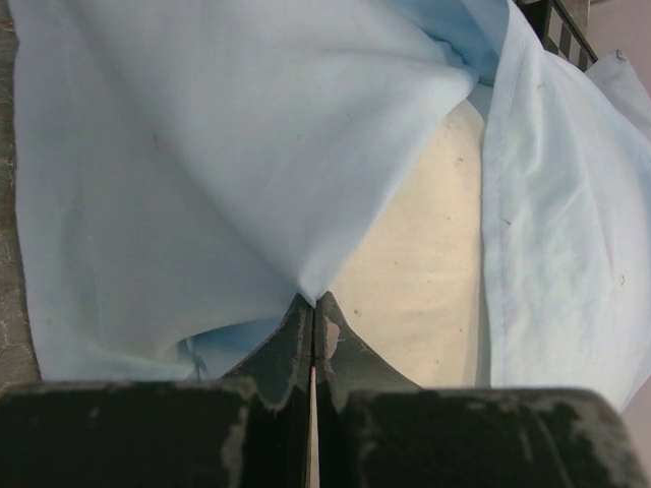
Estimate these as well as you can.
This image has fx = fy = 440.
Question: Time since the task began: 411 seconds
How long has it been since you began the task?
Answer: It has been 411 seconds since the task began.

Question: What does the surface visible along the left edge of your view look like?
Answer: It is a brownish-grey surface that looks rough and worn.

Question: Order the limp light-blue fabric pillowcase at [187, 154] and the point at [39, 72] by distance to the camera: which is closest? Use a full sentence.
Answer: Measured from the camera, the closer of the limp light-blue fabric pillowcase at [187, 154] and the point at [39, 72] is the limp light-blue fabric pillowcase at [187, 154].

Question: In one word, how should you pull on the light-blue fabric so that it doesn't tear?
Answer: Gently

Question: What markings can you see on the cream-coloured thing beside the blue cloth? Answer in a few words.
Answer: A few small, dark specks

